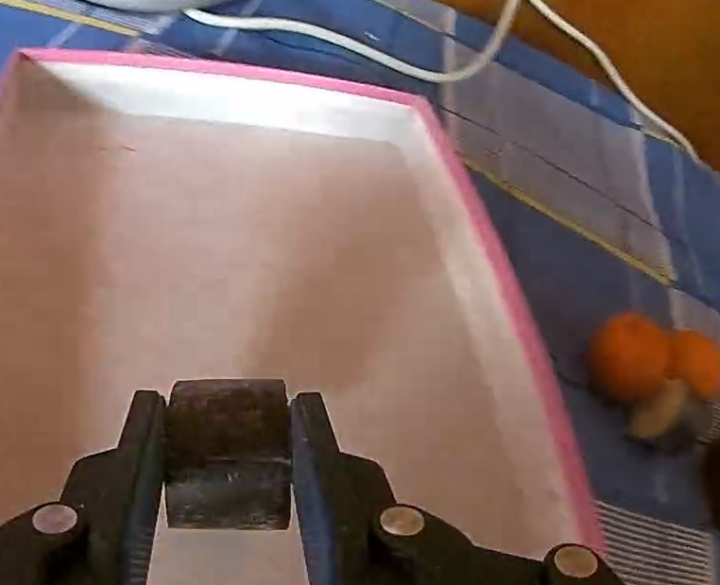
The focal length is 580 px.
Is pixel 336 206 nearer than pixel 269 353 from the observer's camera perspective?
No

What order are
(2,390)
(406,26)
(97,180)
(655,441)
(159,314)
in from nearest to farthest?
(2,390), (159,314), (97,180), (655,441), (406,26)

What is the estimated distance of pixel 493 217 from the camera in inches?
11.30

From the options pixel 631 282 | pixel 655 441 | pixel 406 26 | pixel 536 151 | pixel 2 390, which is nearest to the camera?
pixel 2 390

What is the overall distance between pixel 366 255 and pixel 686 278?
0.828 ft

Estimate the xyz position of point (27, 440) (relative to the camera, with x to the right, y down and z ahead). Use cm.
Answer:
(-9.0, 4.4, 14.0)

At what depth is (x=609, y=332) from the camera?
0.242 m

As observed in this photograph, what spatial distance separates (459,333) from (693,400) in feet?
0.385

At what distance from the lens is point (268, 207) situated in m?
0.226

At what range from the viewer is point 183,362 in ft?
0.571

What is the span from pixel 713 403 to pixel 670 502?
0.178 feet

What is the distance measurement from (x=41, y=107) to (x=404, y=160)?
16.7 cm

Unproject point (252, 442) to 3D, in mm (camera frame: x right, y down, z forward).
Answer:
(-20, 30, 111)

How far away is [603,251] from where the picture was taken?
0.319 m

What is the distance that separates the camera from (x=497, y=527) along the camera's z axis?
182 mm

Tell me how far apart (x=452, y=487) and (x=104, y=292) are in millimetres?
132

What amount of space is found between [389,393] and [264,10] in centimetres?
25.3

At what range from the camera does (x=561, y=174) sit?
1.141 ft

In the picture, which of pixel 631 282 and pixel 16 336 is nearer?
pixel 16 336

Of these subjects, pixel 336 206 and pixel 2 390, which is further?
pixel 336 206

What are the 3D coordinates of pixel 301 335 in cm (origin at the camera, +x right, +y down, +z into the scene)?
(-2.0, 1.5, 19.7)

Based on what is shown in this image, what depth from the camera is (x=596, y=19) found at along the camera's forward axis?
44.1cm

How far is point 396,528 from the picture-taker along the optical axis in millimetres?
78
